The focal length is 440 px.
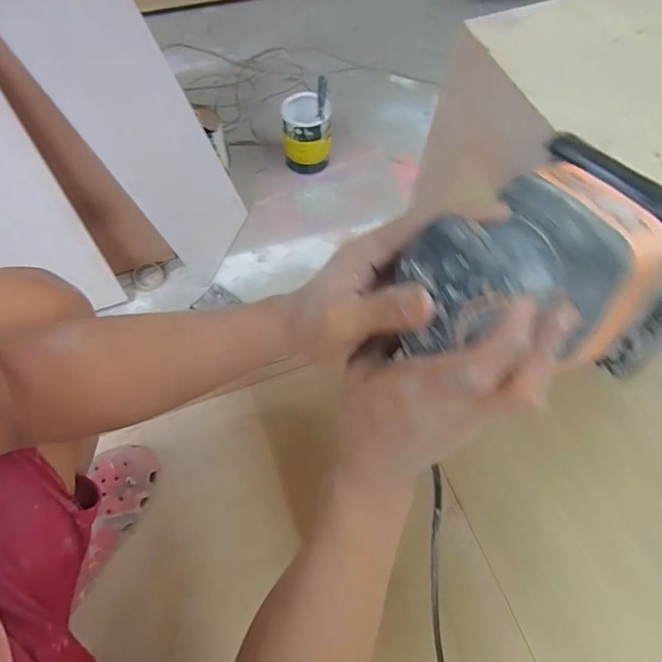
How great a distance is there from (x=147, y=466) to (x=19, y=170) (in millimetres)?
916

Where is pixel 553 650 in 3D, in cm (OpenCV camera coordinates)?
(27.0, 38.8, 54.0)

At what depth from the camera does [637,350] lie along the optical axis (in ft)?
0.83

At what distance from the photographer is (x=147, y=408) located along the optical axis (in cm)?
31.2

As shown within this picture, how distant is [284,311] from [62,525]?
0.30 metres

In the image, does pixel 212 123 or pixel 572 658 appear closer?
pixel 572 658

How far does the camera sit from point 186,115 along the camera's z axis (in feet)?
3.86

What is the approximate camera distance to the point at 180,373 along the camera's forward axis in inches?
11.97

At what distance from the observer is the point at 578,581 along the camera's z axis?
0.55 m

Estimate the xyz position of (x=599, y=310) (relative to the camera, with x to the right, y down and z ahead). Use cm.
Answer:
(12.9, -1.0, 21.6)

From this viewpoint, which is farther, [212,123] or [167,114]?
[212,123]

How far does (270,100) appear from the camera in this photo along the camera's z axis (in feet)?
5.56

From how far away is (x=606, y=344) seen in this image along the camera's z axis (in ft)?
0.83

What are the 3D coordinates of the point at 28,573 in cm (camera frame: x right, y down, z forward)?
(-25.9, 20.7, 36.9)

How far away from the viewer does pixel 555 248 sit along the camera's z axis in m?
0.21

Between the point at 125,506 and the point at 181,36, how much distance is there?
6.951ft

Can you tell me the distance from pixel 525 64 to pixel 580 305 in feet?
0.60

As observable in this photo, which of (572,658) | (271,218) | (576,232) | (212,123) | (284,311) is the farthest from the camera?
(271,218)

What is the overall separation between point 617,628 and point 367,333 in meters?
0.53

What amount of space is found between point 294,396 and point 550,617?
44.8 centimetres

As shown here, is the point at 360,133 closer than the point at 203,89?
Yes

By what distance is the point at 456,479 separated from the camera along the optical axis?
65.6 centimetres

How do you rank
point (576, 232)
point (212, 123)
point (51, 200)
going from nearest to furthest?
point (576, 232) → point (51, 200) → point (212, 123)
